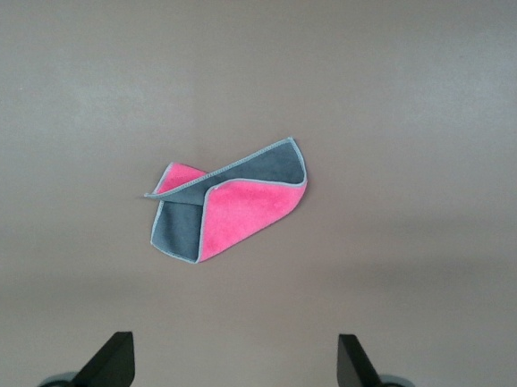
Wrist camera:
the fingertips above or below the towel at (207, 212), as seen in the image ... below
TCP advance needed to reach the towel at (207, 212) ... 14 inches
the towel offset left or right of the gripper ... left: 3 inches
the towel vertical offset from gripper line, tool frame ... up: 1 inch
